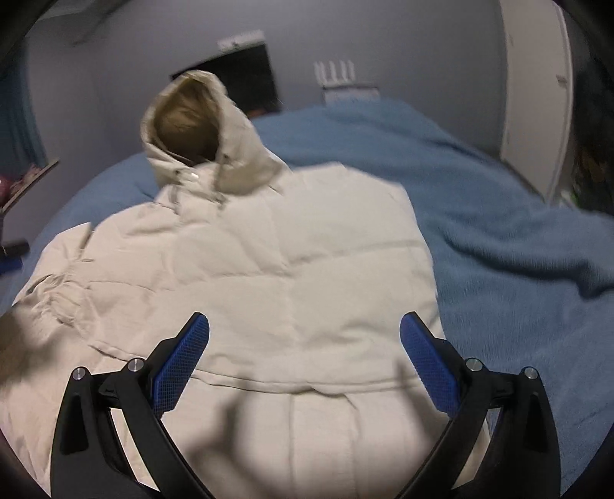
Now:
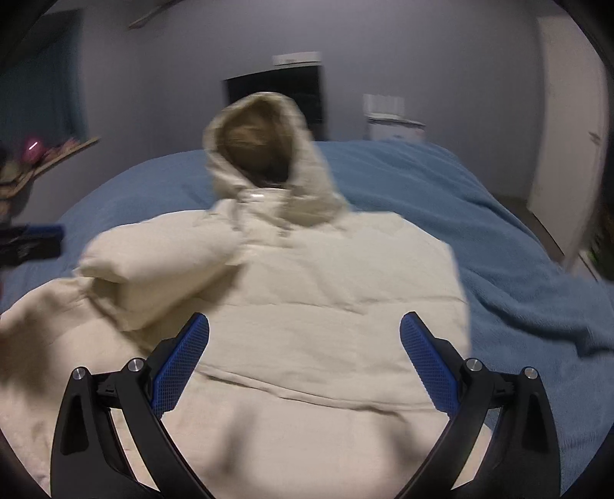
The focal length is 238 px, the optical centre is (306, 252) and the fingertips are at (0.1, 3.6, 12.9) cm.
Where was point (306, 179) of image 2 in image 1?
[234, 145]
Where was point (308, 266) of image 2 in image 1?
[238, 234]
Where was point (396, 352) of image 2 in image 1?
[339, 318]
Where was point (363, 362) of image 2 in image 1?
[300, 334]
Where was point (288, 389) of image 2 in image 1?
[216, 374]
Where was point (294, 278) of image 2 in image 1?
[223, 249]
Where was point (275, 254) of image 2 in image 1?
[206, 229]
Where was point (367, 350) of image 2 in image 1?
[303, 319]
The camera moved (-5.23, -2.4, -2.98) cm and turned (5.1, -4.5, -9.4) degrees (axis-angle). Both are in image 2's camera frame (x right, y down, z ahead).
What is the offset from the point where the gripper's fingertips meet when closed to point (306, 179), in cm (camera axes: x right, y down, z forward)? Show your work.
In image 1: (234, 145)
Lens distortion: too large to triangulate
Estimated depth ≈ 34.1 cm
Right of the camera ≈ 0.1 cm
Down from the camera ≈ -10.7 cm
Offset = (right, down, depth) - fingertips = (0.1, -10.7, 34.1) - (0.1, 3.6, 12.9) = (0.0, -14.3, 21.2) cm
Between the fingers? no
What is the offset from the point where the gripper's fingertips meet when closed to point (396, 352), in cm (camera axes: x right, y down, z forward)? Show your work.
In image 1: (339, 318)
Lens distortion: too large to triangulate
Estimated depth ≈ 18.7 cm
Right of the camera ≈ 8.1 cm
Down from the camera ≈ 8.9 cm
Offset = (right, down, depth) - fingertips = (8.1, 8.9, 18.7) - (0.1, 3.6, 12.9) = (8.0, 5.3, 5.8) cm
Between the fingers? no
